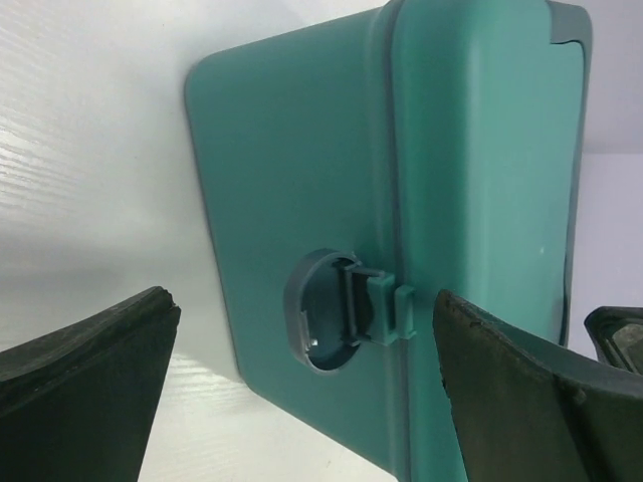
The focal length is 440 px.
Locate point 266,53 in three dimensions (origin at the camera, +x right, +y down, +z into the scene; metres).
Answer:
(-0.023, -0.078, 0.181)

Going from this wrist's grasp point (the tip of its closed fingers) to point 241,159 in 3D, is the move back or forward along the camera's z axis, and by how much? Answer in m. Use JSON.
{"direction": "forward", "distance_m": 0.054}

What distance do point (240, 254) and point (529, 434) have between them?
0.170 m

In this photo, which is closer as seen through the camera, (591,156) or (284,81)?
(284,81)

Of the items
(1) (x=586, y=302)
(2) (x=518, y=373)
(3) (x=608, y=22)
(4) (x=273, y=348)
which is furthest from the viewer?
(1) (x=586, y=302)

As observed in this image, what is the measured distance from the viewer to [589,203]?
2.961 ft

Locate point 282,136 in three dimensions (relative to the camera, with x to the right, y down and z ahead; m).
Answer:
(-0.016, -0.043, 0.180)

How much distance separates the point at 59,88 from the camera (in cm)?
18.2

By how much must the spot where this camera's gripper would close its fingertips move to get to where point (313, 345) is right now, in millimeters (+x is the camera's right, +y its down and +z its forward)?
(4, 21, 12)

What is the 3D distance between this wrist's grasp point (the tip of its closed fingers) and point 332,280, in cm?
1.7

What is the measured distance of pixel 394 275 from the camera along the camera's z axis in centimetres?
15.9

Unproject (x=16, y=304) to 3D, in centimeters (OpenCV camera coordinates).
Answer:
(-12.8, 2.7, 18.0)

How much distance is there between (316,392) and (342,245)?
85 mm

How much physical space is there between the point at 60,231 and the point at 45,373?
131 mm

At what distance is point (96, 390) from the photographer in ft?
0.314

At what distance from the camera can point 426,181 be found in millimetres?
144

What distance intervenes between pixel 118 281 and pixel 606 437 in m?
0.207

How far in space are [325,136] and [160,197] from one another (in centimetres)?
10.4

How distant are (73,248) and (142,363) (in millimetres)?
102

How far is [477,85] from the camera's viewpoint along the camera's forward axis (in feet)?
0.423

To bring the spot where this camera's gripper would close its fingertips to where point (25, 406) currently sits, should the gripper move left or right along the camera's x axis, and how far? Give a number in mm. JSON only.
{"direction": "left", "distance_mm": 44}

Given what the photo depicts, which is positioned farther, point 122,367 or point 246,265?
point 246,265

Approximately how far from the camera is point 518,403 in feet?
0.275

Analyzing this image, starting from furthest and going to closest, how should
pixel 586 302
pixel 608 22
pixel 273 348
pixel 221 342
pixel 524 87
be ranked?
pixel 586 302, pixel 608 22, pixel 221 342, pixel 273 348, pixel 524 87

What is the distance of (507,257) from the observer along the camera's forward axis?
0.164 m

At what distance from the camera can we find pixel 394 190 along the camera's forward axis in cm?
15.1

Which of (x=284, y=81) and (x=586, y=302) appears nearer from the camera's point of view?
(x=284, y=81)
